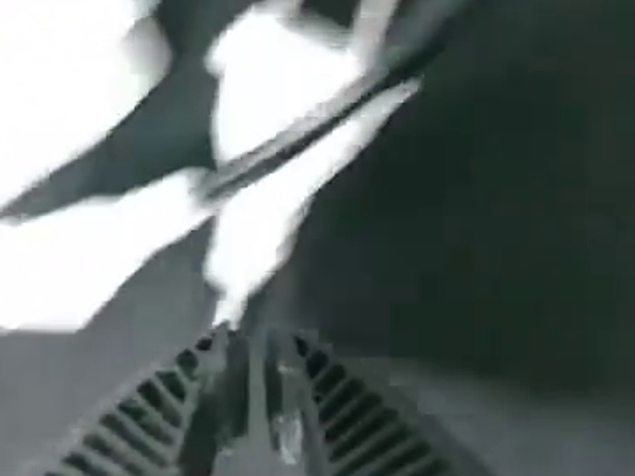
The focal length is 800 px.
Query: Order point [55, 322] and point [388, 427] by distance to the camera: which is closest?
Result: Point [388, 427]
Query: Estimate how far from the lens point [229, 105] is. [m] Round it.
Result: Roughly 0.12 m
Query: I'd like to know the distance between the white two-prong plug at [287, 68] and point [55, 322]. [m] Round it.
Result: Roughly 0.07 m
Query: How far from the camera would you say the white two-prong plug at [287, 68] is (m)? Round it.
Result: Roughly 0.11 m
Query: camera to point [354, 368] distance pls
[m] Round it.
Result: Roughly 0.12 m
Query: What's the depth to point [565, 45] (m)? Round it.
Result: Roughly 0.10 m
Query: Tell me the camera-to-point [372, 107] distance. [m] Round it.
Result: Roughly 0.11 m
